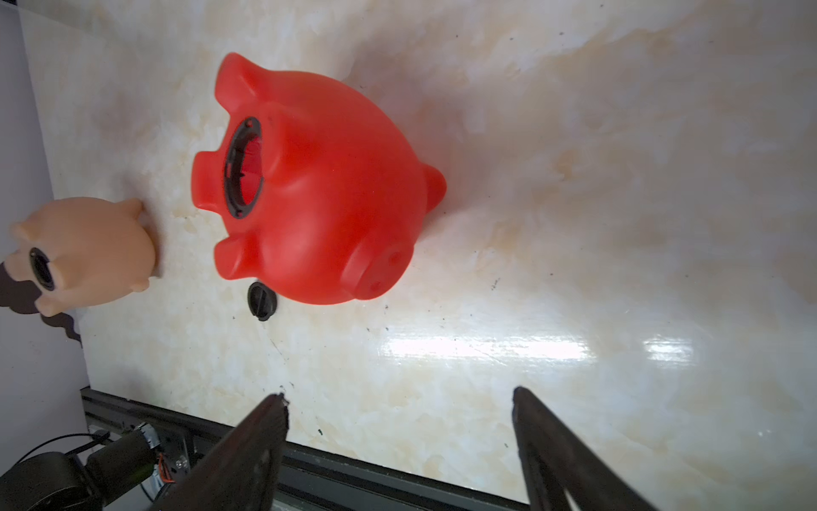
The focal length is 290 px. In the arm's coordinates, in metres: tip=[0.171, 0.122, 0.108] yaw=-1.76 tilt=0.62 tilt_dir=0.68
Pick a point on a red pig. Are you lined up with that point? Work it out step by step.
Red pig: at (321, 190)
Going straight down, the gripper lands at: (476, 318)
Offset right in the picture ≈ -0.037 m
Offset up in the picture ≈ 0.069 m
Picture right, in the arm's axes = (cos(yaw), sin(yaw)) = (cos(-1.76), sin(-1.76)) = (-0.188, -0.982)
Picture up, in the arm's axes = (-sin(yaw), cos(yaw)) = (0.982, -0.188)
Move = offset right * picture right + offset up * picture up = -0.037 * (-0.188, -0.982) + 0.069 * (0.982, -0.188) = (0.075, 0.023) m
Goal = tip + move = (0.171, 0.122) + (0.075, 0.023) = (0.246, 0.145) m
Distance to move = sqrt(0.075^2 + 0.023^2) = 0.078 m
Lined up (within 0.02 m)? 0.078 >= 0.02, so no
